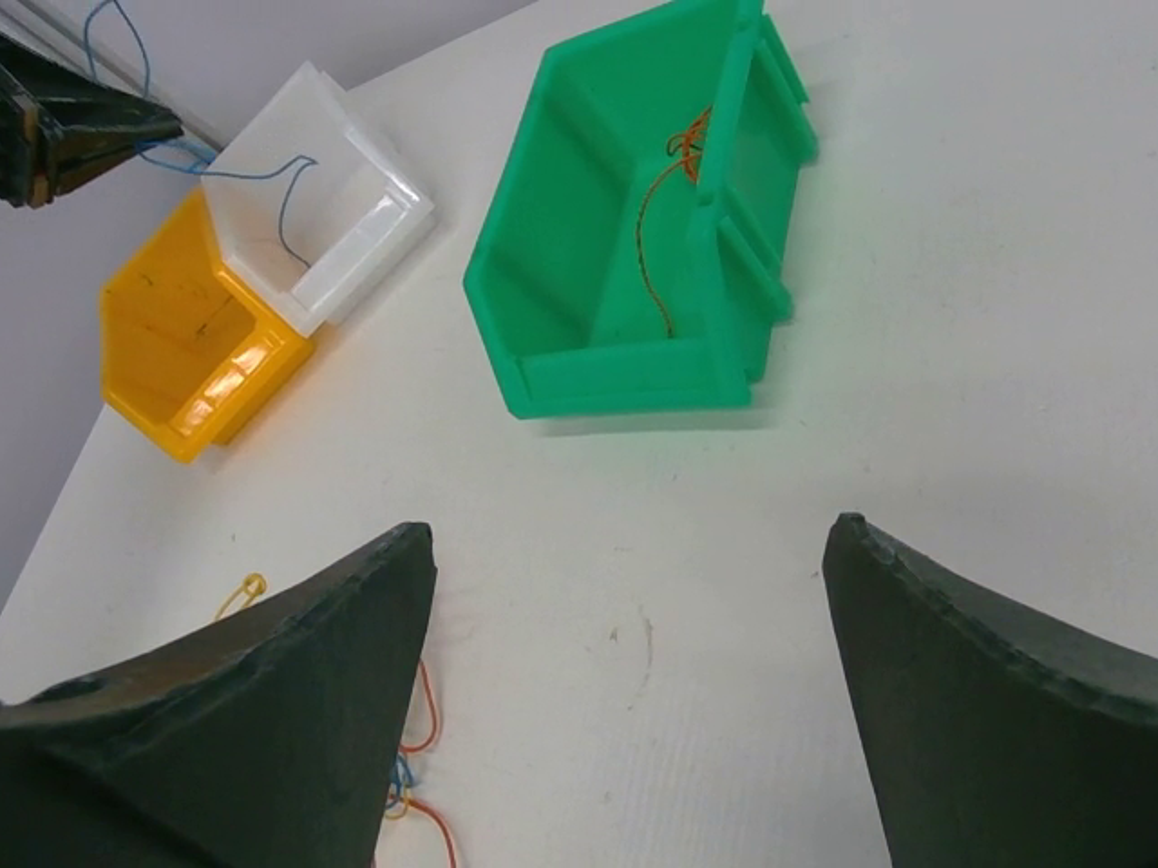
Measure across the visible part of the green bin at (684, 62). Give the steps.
True size ≈ 13.5 cm
Opposite edges: (491, 208), (791, 208)
Size in the image = 791 - 491 = 300 px
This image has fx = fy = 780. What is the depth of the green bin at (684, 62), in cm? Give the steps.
Depth = focal length × true size / size in the image = 780 × 13.5 / 300 = 35.1 cm
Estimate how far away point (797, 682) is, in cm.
27.1
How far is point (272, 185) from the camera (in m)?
0.589
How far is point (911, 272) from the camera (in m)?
0.319
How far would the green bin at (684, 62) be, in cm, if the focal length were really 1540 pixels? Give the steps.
Depth = focal length × true size / size in the image = 1540 × 13.5 / 300 = 69.3 cm
